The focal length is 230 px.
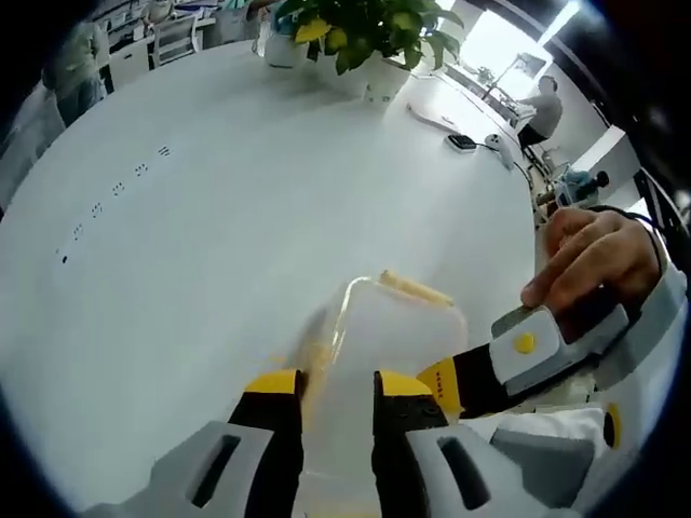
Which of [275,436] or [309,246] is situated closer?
[275,436]

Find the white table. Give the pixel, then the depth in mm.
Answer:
[216,248], 190 mm

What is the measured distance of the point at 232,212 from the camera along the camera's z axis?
0.683 ft

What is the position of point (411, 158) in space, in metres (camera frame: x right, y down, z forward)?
(0.110, -0.176, 0.330)

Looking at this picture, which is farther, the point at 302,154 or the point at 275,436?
the point at 302,154

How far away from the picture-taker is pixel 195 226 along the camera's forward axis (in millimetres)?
191

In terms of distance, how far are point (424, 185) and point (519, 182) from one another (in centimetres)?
43.2

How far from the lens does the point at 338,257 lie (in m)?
0.22

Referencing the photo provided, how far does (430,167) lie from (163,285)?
396 mm

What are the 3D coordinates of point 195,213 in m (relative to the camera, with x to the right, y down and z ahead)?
(-0.152, -0.055, 0.196)

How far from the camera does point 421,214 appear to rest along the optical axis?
0.28 meters

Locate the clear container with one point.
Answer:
(394, 324)

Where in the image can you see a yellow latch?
[416,288]

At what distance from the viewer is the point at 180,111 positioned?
0.24 metres

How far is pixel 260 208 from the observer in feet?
0.72

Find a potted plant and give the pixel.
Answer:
(362, 37)

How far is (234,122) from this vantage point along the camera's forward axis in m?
0.26

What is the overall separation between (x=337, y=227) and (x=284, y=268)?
0.07 meters

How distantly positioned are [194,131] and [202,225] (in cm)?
17.8

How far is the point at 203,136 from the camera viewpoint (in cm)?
23.5
